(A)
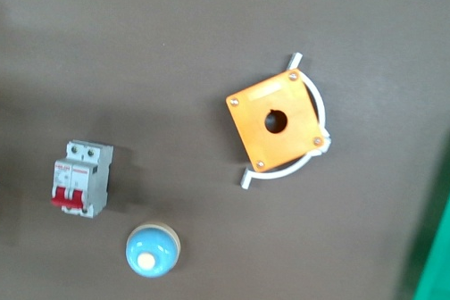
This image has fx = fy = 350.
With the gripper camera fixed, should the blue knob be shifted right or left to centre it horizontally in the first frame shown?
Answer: right
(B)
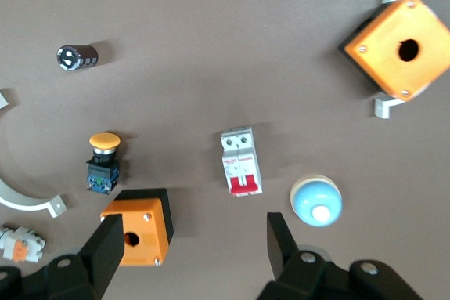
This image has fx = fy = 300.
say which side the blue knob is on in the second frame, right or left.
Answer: right
